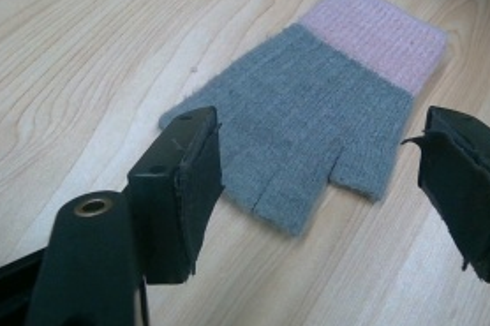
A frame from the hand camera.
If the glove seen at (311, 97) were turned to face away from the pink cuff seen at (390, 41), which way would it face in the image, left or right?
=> left
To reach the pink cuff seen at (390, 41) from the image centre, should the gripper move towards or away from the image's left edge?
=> away from
